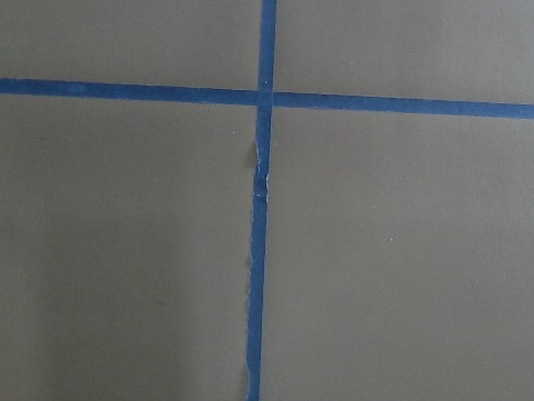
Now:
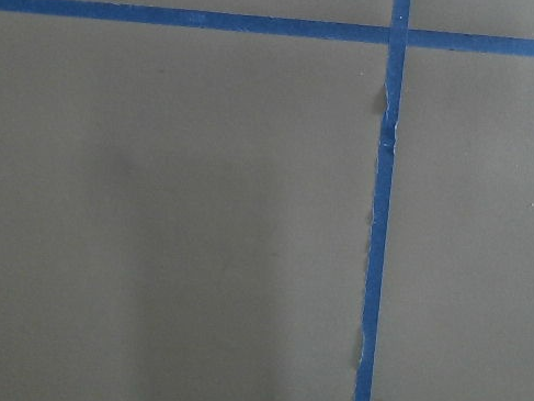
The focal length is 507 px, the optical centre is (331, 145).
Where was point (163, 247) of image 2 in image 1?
[50, 306]
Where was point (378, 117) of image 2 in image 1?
[251, 170]
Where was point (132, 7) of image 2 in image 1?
[13, 80]
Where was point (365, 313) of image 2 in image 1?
[249, 351]
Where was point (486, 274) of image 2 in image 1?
[355, 304]
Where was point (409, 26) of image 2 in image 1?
[274, 89]
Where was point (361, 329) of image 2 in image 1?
[245, 366]
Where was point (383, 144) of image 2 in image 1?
[256, 194]
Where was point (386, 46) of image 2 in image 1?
[254, 107]
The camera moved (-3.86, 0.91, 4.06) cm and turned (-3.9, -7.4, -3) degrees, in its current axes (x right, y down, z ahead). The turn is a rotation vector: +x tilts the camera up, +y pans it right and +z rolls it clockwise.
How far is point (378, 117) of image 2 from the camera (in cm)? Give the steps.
Match in image 1: (251, 170)
Lens distortion: small
Corrected for the turn = (251, 170) rotated by (3.9, 7.4, 3) degrees = (317, 133)
Shift in x = 317 - 378 = -61 px
Pixels from centre = 317 - 331 = -14 px
Depth = (focal length * move right - pixels from centre * move ahead) / shift = (507 * (-3.86) - (-14) * 4.06) / (-61) = (-1957.02 - (-56.84)) / (-61) = -1900.18 / (-61) = 31.2 cm
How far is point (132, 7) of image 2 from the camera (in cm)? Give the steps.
Match in image 1: (13, 80)
Lens distortion: small
Corrected for the turn = (13, 80) rotated by (3.9, 7.4, 3) degrees = (99, 36)
Shift in x = 99 - 132 = -33 px
Pixels from centre = 99 - 331 = -232 px
Depth = (focal length * move right - pixels from centre * move ahead) / shift = (507 * (-3.86) - (-232) * 4.06) / (-33) = (-1957.02 - (-941.92)) / (-33) = -1015.1 / (-33) = 30.8 cm
